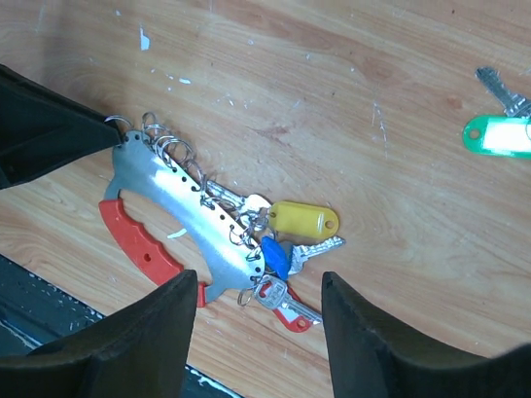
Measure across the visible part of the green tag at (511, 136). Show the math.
Actual span ≈ 2.2 cm
Edge pixels: (510, 156), (513, 117)
Apparent span = √((513 - 510)² + (156 - 117)²) = 39 px
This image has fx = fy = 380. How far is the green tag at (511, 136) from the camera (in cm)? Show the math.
Depth = focal length · actual span / apparent span = 380 · 2.2 / 39 = 21.4 cm
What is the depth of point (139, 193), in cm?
29.4
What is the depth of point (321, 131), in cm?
24.6
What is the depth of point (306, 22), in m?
0.234
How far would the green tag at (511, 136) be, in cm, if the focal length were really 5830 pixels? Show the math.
Depth = focal length · actual span / apparent span = 5830 · 2.2 / 39 = 328.9 cm
